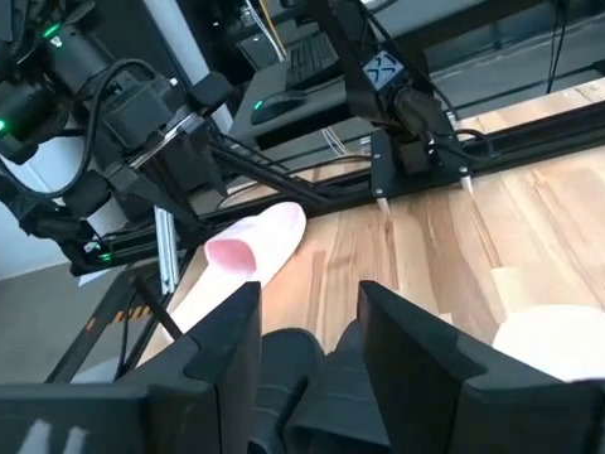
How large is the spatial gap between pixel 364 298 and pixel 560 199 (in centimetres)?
44.5

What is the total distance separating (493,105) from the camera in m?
2.65

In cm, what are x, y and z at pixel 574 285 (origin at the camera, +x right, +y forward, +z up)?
(23.2, 36.3, -5.0)

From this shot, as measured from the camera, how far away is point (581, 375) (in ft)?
0.75

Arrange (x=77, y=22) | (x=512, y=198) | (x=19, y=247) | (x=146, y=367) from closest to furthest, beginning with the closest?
(x=146, y=367) < (x=77, y=22) < (x=512, y=198) < (x=19, y=247)

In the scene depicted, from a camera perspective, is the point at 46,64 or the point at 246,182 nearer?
the point at 46,64

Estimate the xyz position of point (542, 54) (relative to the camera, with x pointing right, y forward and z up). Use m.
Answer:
(1.691, 2.992, 1.217)

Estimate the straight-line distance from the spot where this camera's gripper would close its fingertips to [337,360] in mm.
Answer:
170

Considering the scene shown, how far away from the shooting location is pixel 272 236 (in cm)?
52.2

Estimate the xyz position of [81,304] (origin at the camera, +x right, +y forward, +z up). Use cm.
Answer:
(-150.3, 266.5, -52.7)

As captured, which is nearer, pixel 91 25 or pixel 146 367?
pixel 146 367

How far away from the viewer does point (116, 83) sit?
0.32 m

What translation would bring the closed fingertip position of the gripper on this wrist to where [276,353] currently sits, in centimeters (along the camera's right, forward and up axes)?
(-2.3, 19.4, -7.5)

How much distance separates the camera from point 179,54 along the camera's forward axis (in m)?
3.17

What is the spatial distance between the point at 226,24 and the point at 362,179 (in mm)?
3288

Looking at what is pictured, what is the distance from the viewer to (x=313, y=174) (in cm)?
73.4

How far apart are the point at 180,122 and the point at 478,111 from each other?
8.816 feet

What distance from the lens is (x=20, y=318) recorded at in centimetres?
282.9

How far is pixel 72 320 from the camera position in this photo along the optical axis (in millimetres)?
2535

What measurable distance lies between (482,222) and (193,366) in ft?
1.52

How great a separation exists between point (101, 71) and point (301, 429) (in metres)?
0.31

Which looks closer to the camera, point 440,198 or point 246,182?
point 440,198

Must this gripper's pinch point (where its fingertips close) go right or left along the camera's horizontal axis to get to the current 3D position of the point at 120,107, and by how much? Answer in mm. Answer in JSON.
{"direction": "left", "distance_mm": 147}

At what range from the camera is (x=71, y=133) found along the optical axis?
35.1 centimetres

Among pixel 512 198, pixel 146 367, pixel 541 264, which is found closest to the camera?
pixel 146 367

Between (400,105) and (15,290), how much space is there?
383.4cm

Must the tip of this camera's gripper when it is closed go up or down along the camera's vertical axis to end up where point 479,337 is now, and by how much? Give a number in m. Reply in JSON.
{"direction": "down", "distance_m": 0.074}
